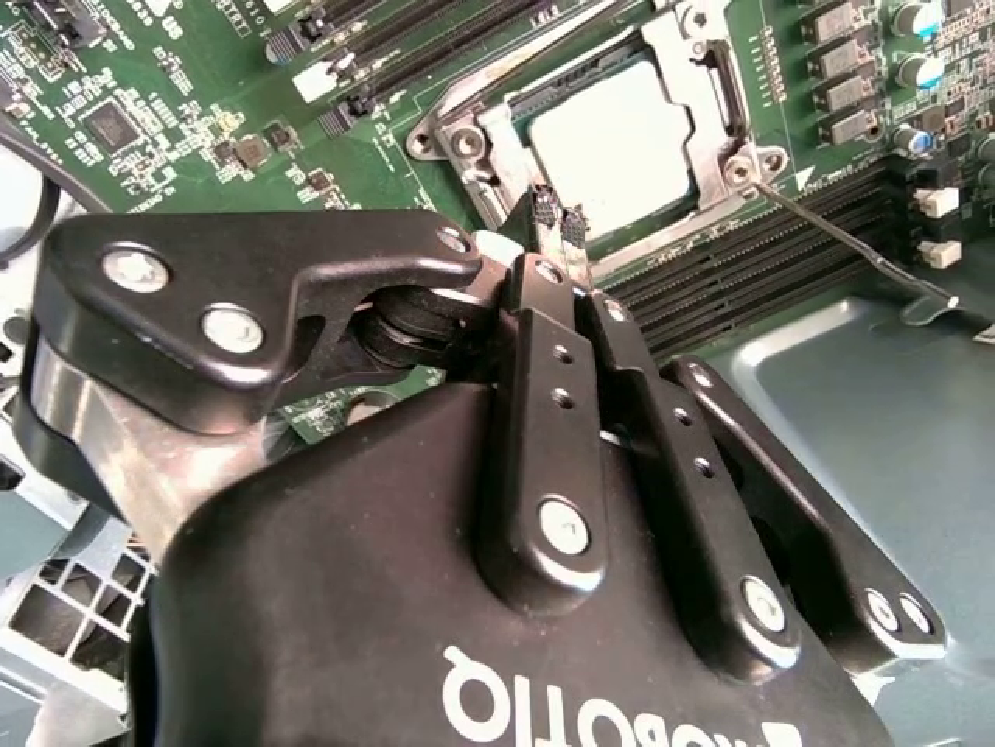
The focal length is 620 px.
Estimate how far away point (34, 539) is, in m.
0.14
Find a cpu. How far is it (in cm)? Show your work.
Pixel: (614, 131)
Opposite edges: (554, 186), (684, 115)
Apparent size = sqrt((684 - 554)^2 + (186 - 115)^2) = 148 px
Physical size: about 4.1 cm
Distance from the camera = focal length * physical size / apparent size = 620 * 4.1 / 148 = 17.2 cm
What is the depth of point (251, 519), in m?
0.06
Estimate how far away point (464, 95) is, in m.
0.17
